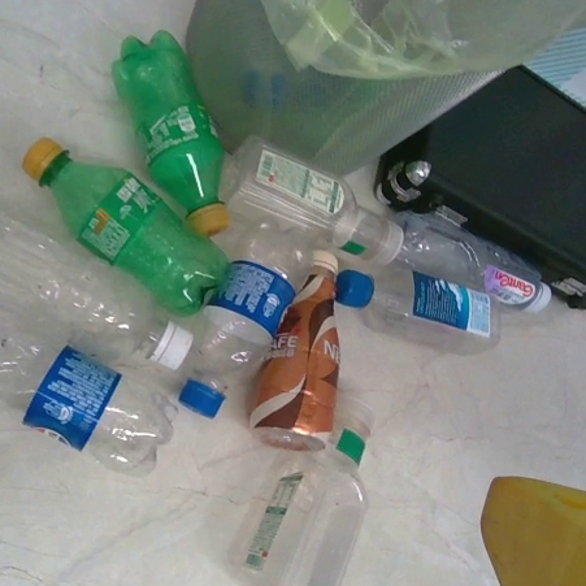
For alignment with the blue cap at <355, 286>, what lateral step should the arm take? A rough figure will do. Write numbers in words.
eleven centimetres right
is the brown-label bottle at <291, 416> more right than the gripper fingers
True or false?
true
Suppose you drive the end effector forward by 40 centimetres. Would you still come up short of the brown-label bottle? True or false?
false
